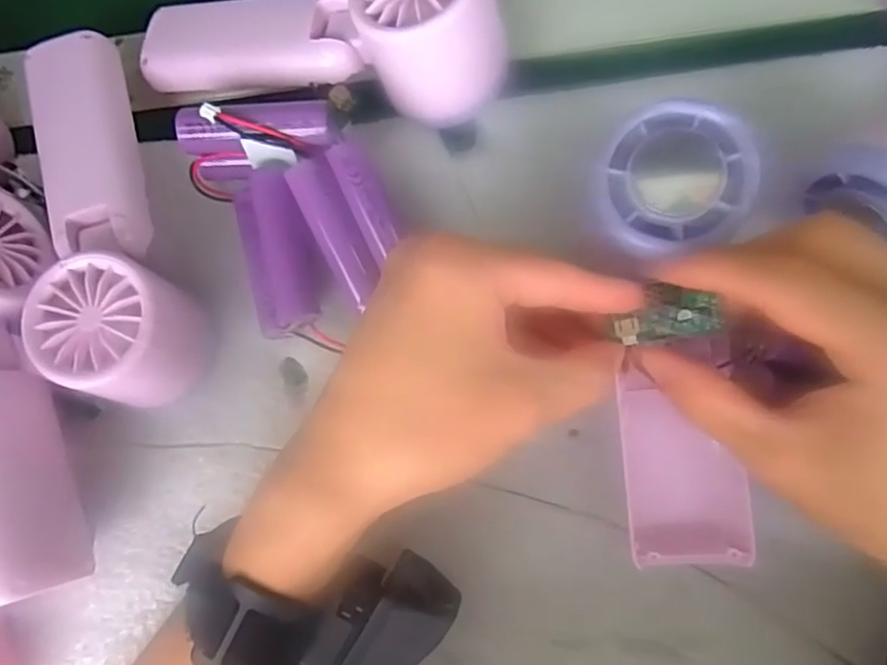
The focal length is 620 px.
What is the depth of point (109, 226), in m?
0.237
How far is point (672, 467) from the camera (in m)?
0.212
